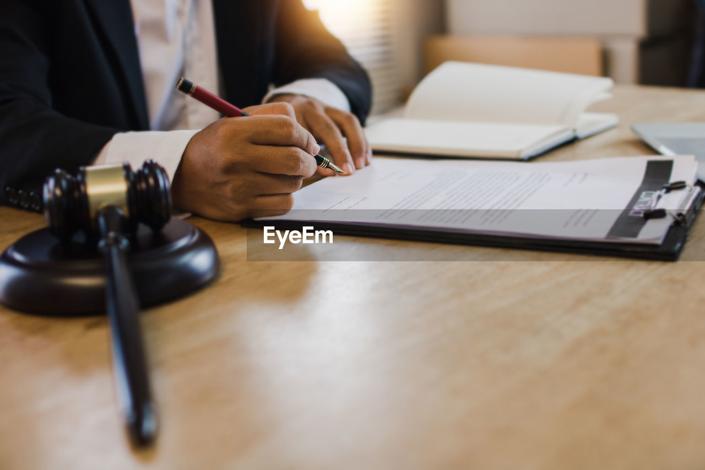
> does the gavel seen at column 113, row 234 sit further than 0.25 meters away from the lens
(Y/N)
Y
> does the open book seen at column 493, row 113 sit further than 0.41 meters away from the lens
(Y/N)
Y
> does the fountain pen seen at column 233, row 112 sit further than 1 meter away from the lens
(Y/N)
N
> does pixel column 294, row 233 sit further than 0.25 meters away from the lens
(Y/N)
Y
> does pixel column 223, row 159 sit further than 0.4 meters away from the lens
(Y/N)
Y
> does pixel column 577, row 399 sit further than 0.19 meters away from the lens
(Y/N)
Y
